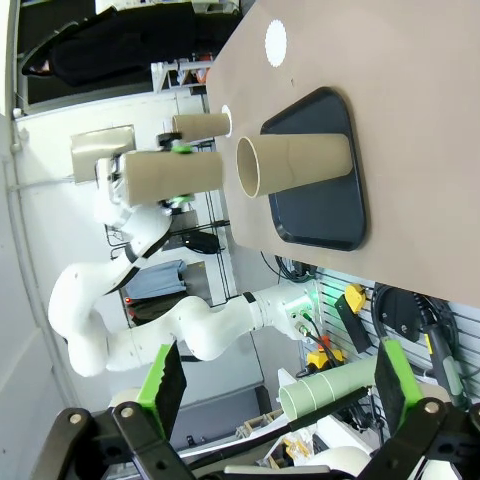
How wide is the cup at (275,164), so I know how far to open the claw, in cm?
about 7.0cm
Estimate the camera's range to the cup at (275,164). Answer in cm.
about 45.8cm
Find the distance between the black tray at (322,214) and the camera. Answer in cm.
about 64.5cm
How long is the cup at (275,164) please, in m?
about 0.168m
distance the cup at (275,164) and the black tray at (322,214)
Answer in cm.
about 21.1cm
